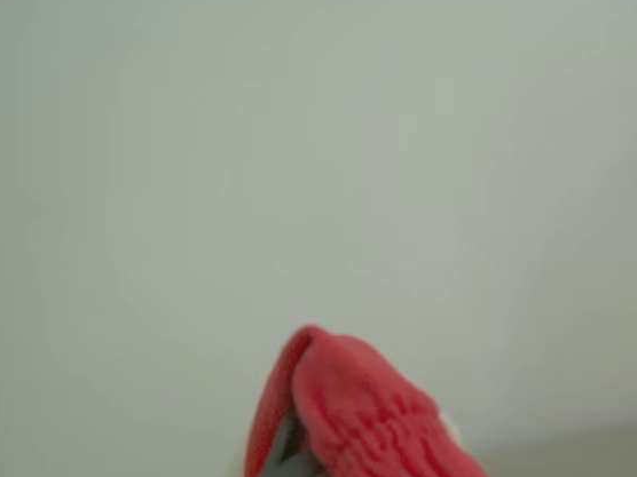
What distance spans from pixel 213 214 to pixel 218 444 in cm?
26.4

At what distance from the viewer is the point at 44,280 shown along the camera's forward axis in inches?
19.91

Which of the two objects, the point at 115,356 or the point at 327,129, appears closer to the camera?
the point at 115,356

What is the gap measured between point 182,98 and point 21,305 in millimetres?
239

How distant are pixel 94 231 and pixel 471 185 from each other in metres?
0.457

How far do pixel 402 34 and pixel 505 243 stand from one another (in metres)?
0.314

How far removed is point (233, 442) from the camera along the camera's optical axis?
63.0 cm

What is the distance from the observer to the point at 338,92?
619mm

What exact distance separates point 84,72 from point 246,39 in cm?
15.2

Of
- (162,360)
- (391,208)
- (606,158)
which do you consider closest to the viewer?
(162,360)

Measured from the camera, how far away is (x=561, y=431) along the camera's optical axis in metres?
0.946

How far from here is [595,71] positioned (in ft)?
2.608

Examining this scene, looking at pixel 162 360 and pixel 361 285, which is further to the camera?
pixel 361 285

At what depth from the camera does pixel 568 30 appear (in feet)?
2.479

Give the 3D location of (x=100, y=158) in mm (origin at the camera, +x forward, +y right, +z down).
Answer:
(514, -193, -70)

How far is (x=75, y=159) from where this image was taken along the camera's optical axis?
505 millimetres

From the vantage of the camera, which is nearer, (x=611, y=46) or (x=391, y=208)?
(x=391, y=208)

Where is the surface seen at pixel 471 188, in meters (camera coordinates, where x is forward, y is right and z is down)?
(0.734, 0.196, -0.063)

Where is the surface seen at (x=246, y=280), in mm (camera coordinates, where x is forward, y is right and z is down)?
(605, -77, 46)

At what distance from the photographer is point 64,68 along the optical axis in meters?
0.490

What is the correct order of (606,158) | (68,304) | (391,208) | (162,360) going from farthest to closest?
(606,158) > (391,208) > (162,360) > (68,304)

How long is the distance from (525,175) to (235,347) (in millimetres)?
455

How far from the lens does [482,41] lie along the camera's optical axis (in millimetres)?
694
